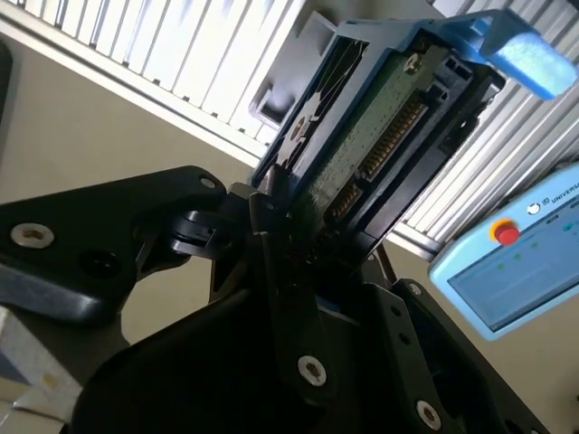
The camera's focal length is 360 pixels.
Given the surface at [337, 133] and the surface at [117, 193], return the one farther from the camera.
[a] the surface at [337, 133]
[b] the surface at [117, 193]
a
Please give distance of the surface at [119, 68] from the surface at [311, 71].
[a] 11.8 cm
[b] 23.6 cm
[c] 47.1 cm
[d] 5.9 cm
b
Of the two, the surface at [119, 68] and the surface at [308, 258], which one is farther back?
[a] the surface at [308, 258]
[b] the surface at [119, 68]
b
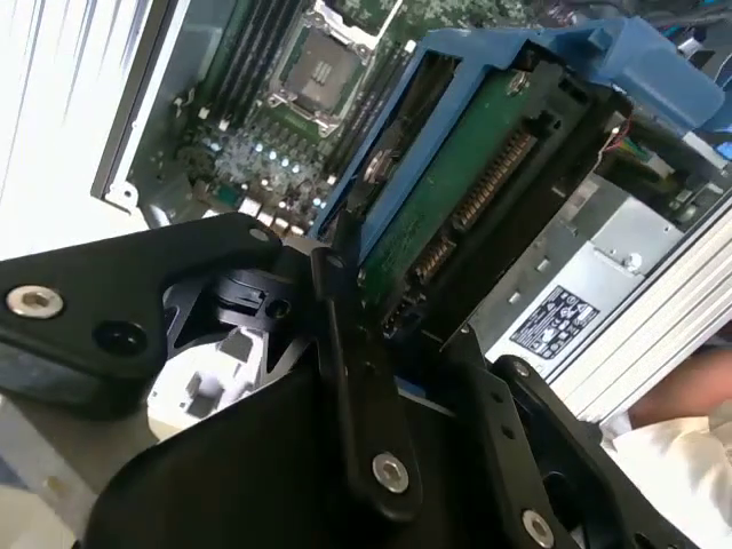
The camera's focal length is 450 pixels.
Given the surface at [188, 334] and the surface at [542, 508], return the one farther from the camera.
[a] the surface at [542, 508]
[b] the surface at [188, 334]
b
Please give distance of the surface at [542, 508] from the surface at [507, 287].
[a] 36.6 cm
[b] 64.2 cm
a
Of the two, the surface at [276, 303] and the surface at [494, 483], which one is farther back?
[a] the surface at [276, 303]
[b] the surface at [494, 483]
a
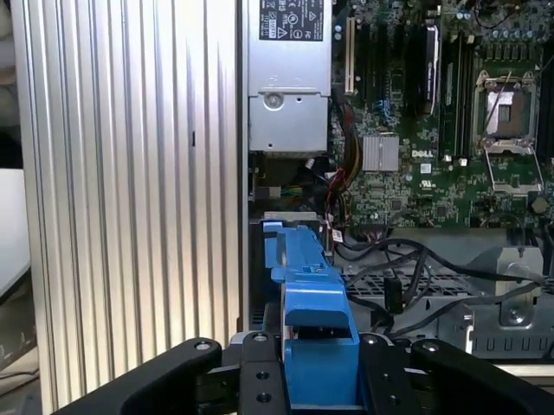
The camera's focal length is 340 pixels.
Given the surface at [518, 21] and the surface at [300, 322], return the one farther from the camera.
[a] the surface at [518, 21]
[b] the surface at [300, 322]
a
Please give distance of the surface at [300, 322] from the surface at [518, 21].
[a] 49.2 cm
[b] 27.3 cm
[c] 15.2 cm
a
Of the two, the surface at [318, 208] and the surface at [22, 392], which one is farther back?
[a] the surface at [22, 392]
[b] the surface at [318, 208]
a
